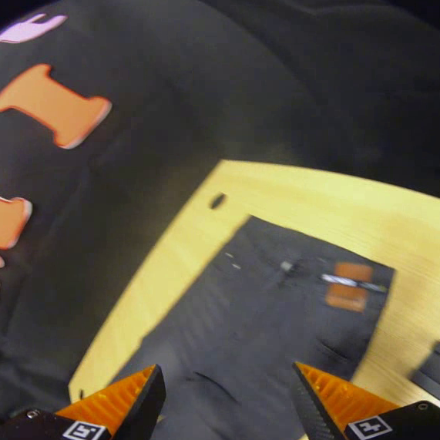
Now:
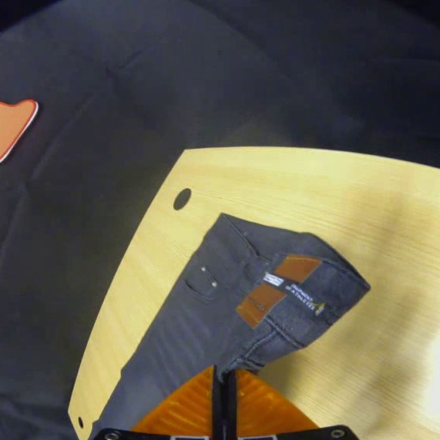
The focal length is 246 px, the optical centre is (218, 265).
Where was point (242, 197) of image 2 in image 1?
[270, 205]
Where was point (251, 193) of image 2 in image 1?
[276, 202]
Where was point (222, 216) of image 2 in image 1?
[250, 217]
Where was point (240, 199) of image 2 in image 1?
[268, 207]
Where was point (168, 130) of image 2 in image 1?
[212, 141]
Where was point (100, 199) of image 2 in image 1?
[149, 192]
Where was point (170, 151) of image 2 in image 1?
[212, 159]
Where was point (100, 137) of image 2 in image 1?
[157, 140]
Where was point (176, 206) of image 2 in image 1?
[210, 206]
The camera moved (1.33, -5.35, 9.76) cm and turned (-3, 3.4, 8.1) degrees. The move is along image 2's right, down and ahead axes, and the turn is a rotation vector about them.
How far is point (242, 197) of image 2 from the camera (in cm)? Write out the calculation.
In image 1: (270, 205)
Lens distortion: too large to triangulate
Depth by eye: about 38.3 cm
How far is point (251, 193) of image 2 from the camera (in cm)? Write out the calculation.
In image 1: (276, 202)
Lens distortion: too large to triangulate
Depth by eye: about 37.2 cm
